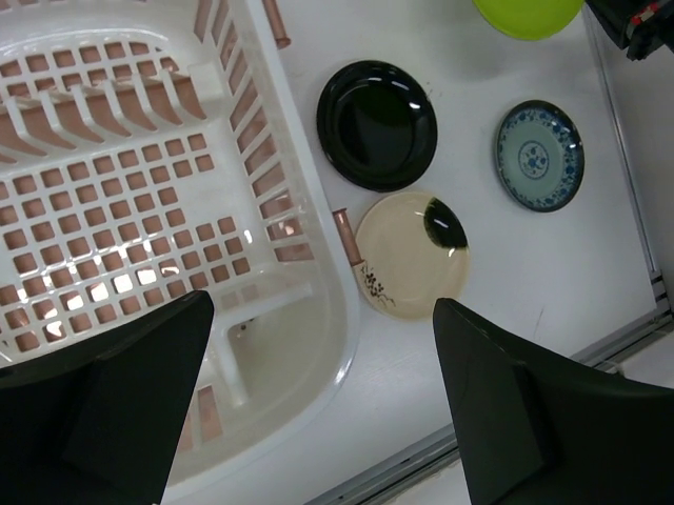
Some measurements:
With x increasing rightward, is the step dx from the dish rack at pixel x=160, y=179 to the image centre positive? Yes.
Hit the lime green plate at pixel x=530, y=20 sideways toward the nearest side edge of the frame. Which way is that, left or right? Right.
